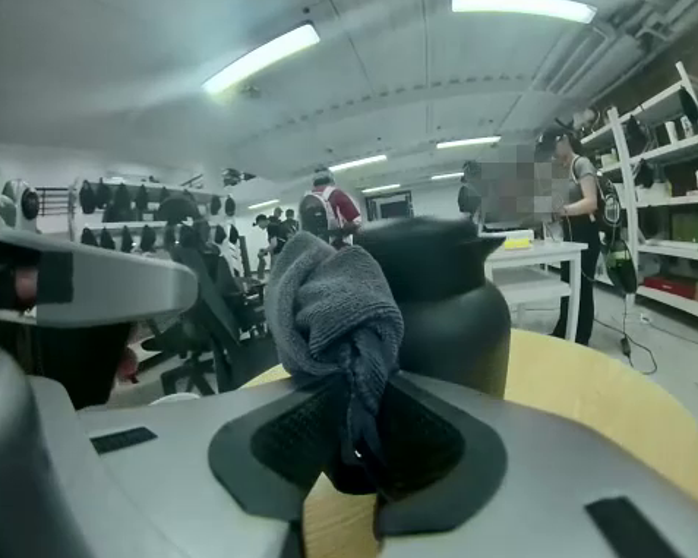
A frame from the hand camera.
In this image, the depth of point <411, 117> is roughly 3087 millimetres.
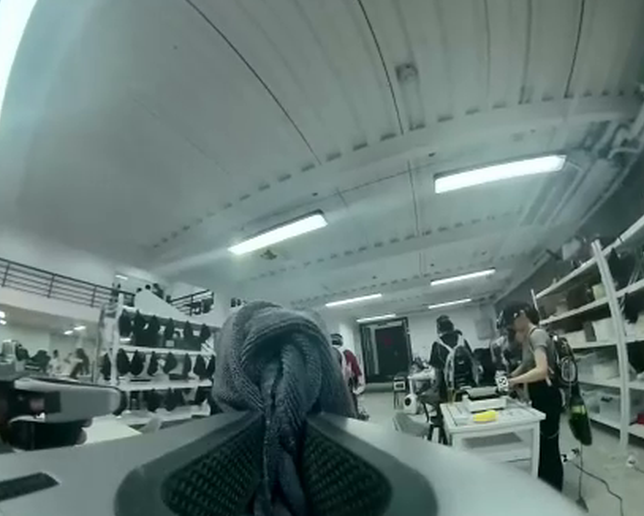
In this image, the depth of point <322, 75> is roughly 1412 millimetres.
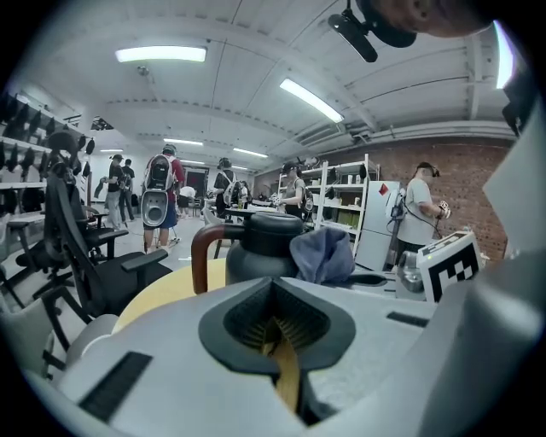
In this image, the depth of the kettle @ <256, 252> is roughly 160 millimetres.
